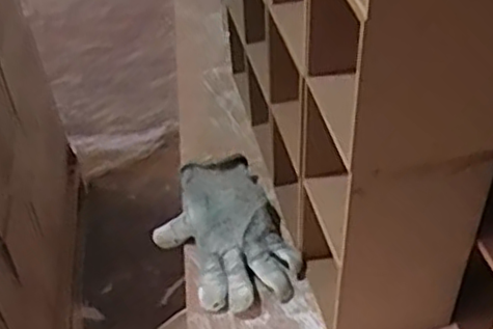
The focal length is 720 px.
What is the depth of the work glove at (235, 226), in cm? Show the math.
Endpoints: (206, 162), (285, 302)
Actual span ≈ 16.0 cm
Span in the image = √((285 − 206)² + (302 − 162)²) = 161 px
Distance from the camera = focal length × actual span ÷ span in the image = 720 × 16.0 ÷ 161 = 71.6 cm
